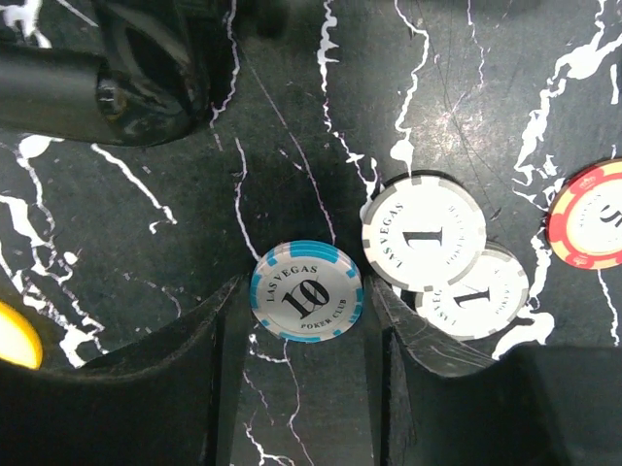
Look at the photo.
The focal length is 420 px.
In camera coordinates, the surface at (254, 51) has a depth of 12.0 cm.
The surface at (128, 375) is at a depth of 6.2 cm.
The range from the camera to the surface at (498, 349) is 16.7 cm.
